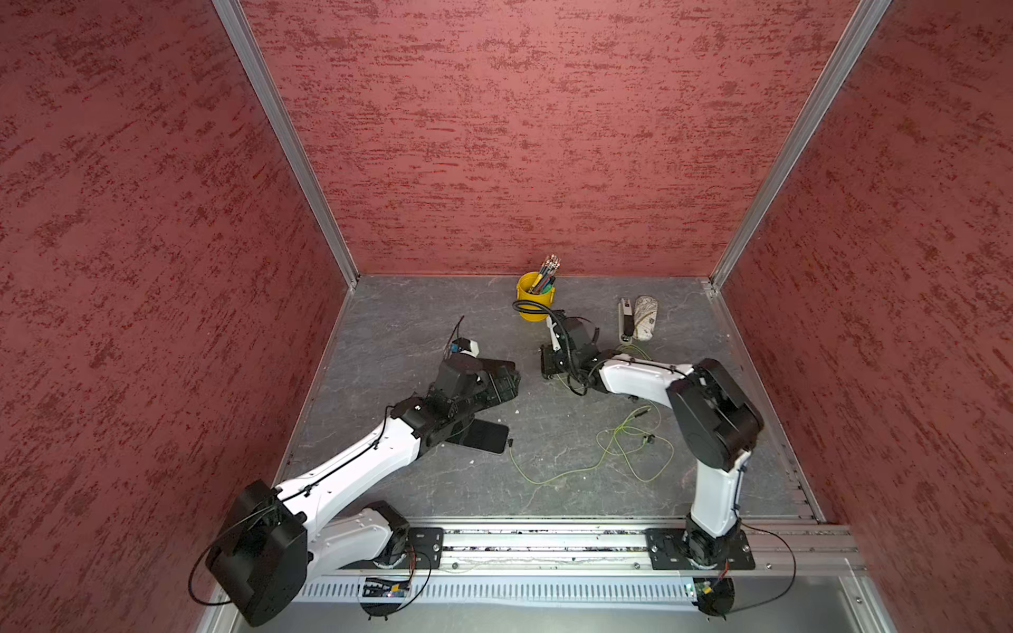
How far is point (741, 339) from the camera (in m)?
1.154
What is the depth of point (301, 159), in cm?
93.7
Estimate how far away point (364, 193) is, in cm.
103.7
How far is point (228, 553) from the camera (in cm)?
41.9
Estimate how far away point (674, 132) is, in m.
0.900
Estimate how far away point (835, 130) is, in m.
0.824
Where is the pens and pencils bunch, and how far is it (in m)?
(544, 282), 1.049 m
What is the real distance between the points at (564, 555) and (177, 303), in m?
0.828
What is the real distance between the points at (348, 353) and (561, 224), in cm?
69.8
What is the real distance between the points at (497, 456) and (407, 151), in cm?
76.4
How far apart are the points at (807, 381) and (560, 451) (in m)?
0.606
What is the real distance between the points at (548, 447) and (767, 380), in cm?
63.6
